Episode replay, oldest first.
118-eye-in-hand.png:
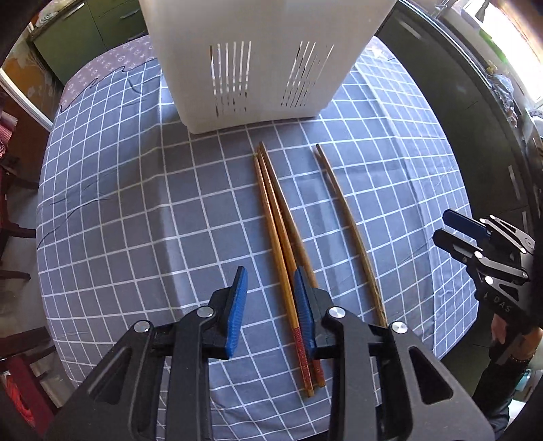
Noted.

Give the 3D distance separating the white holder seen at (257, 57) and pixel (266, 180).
0.098m
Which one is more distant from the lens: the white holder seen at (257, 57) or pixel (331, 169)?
Pixel (331, 169)
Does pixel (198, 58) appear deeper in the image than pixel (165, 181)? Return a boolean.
False
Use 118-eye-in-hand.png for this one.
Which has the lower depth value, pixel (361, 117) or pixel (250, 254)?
Pixel (250, 254)
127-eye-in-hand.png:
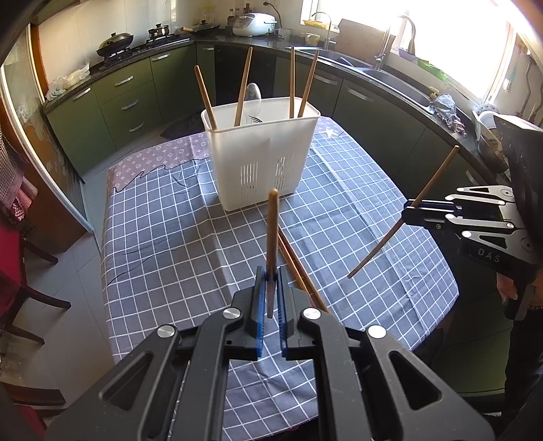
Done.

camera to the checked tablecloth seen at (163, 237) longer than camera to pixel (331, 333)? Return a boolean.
True
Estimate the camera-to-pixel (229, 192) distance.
0.294m
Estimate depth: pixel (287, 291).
0.096m
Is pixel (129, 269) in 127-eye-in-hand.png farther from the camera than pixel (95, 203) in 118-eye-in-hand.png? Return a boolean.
True
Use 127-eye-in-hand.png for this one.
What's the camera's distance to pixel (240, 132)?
0.213m
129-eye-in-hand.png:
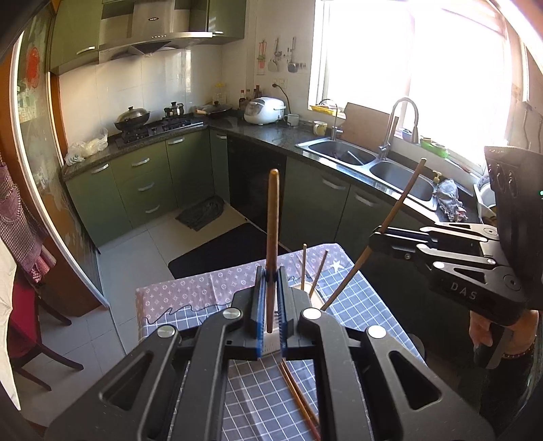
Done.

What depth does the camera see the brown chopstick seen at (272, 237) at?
0.115m
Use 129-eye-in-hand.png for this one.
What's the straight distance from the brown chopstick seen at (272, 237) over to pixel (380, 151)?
1.195m
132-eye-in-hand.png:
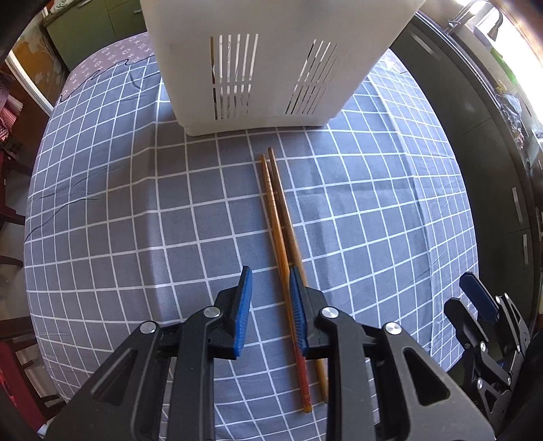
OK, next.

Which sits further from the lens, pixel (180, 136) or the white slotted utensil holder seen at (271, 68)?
Pixel (180, 136)
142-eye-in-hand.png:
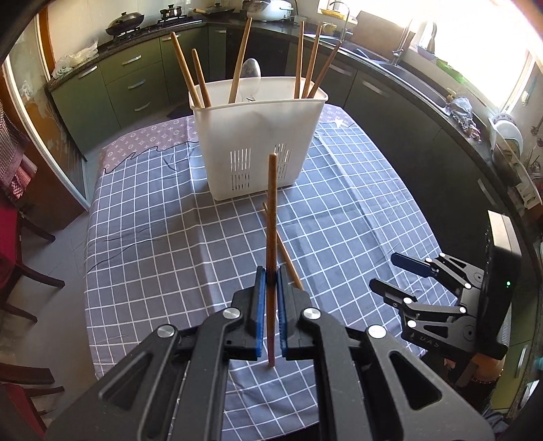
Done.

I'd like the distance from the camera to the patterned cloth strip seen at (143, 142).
0.352m
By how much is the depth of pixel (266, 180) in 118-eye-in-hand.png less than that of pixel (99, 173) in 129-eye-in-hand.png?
0.937m
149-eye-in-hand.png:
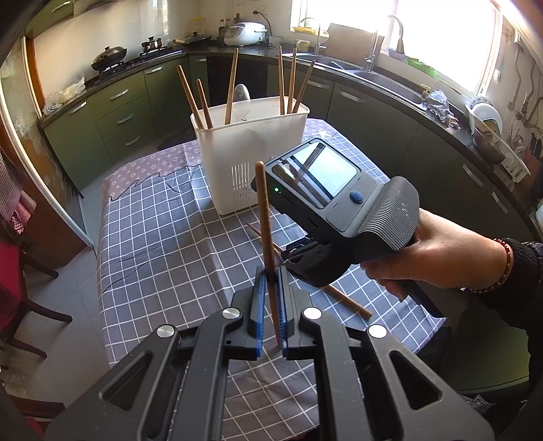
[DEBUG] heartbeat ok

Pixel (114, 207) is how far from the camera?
0.330m
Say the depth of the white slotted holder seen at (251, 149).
0.247m
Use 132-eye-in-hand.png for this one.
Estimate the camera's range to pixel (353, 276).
0.157m
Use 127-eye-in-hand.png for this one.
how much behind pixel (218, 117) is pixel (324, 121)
0.282m
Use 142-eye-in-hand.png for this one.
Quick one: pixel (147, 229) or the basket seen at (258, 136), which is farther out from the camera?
Pixel (147, 229)
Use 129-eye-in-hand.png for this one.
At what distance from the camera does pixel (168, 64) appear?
1.407m
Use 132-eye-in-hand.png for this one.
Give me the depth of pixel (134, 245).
0.135m
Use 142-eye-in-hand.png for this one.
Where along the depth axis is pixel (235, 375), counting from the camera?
0.191m
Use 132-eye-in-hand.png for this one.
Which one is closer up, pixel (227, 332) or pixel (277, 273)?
Pixel (227, 332)
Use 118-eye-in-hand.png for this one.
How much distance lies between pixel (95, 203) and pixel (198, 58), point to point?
0.158m
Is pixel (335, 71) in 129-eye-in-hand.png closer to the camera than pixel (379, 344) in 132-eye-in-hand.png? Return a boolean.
False
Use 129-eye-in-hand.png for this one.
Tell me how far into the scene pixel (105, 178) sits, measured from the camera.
1.168m
